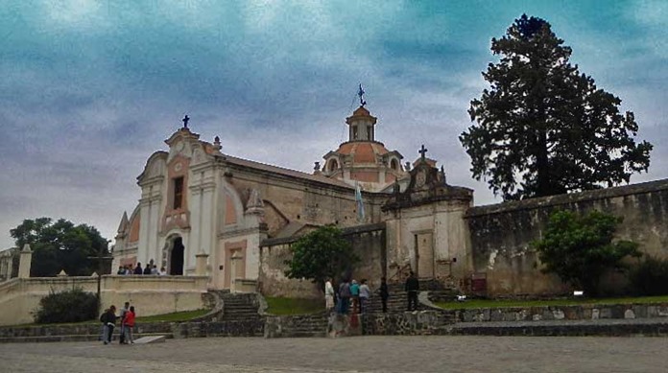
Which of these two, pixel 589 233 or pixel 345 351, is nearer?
pixel 345 351

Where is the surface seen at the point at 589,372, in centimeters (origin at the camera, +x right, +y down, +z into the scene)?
(310, 226, 822)

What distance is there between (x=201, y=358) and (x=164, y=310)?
16.6 m

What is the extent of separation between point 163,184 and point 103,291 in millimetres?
11707

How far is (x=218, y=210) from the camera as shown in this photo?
3522 centimetres

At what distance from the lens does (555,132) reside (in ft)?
96.4

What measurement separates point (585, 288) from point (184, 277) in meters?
16.6

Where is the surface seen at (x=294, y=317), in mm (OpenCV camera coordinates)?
(-1171, 3864, 19938)

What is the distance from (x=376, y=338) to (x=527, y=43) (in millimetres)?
19804

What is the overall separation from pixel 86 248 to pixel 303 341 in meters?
48.4

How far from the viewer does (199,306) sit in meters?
29.2

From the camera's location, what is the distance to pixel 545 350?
447 inches

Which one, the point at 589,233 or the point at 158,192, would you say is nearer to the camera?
the point at 589,233

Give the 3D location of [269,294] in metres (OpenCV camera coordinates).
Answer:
(-2.97, 4.98, 31.14)

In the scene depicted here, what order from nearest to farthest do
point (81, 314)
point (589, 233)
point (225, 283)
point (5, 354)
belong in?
point (5, 354) → point (589, 233) → point (81, 314) → point (225, 283)

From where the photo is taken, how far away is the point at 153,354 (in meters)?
14.6

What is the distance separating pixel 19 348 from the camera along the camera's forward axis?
1869 cm

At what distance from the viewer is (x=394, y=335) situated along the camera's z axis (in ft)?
57.7

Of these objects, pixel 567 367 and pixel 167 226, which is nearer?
pixel 567 367

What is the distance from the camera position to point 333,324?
17.8 m

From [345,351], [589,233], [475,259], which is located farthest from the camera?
[475,259]

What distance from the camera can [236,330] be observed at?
21.5 m

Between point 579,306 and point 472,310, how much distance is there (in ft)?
8.92
